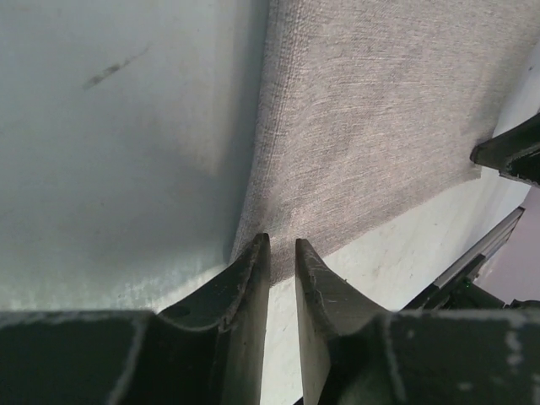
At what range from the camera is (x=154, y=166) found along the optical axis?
0.105 meters

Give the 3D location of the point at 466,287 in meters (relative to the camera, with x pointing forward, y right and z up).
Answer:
(0.513, 0.285, -0.123)

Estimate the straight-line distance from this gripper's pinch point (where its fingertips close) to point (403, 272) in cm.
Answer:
22.2

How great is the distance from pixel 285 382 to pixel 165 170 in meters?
0.203

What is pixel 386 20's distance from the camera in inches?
5.50

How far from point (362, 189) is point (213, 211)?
0.300 ft

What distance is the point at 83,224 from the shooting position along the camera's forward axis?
98 millimetres

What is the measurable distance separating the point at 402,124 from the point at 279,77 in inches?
3.76

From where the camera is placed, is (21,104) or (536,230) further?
(536,230)

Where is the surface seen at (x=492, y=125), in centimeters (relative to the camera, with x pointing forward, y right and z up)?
(28.7, 18.1, 6.3)

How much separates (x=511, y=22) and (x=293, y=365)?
264 mm

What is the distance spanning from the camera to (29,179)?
8.4cm

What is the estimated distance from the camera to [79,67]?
0.081 meters

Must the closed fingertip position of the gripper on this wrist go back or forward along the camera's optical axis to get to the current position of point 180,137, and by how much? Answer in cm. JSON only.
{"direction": "back", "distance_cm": 4.3}

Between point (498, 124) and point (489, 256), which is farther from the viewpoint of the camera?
point (489, 256)

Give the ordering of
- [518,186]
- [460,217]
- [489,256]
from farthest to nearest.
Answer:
[489,256], [518,186], [460,217]

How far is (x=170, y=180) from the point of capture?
0.362ft

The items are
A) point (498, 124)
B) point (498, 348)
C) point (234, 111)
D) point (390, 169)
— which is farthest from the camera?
point (498, 124)

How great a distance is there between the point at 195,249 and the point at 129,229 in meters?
0.028

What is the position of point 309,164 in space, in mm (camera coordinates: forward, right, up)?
(148, 16, 15)

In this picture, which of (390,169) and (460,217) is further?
(460,217)

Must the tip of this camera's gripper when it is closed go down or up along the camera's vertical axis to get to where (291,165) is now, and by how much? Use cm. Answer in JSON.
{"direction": "up", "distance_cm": 3.3}

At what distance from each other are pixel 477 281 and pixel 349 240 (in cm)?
64.2

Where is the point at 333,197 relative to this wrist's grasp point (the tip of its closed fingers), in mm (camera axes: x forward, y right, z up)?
(23, 27, 21)

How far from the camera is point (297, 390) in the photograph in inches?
10.98

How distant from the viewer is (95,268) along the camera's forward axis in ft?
0.352

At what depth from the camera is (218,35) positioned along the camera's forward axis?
3.92 inches
